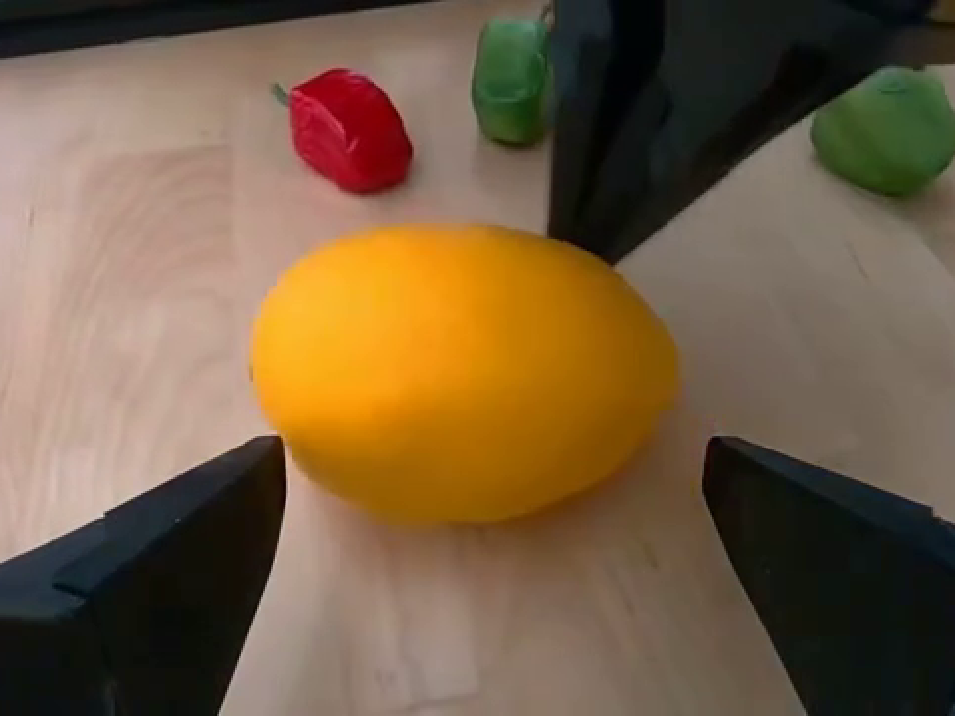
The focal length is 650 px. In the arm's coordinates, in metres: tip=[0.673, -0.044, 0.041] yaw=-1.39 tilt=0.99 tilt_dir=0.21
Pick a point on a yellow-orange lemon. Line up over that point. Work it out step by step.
Yellow-orange lemon: pixel (466, 400)
Spot straight below the gripper: (501, 477)
Offset right in the image ≈ -0.006 m
Offset up in the image ≈ 0.001 m
Image right, in the arm's axes = (cos(yaw), sin(yaw)) = (cos(-1.39), sin(-1.39)) = (0.180, -0.984)
Image up, in the arm's axes = (-sin(yaw), cos(yaw)) = (0.984, 0.180)
Move = offset right * image right + offset up * image up = -0.006 * (0.180, -0.984) + 0.001 * (0.984, 0.180) = (0.000, 0.006) m
Goal = tip + move = (0.673, -0.044) + (0.000, 0.006) = (0.673, -0.038) m
Distance to move = sqrt(0.000^2 + 0.006^2) = 0.006 m
Lined up already (within 0.02 m)? 0.006 < 0.02, so yes
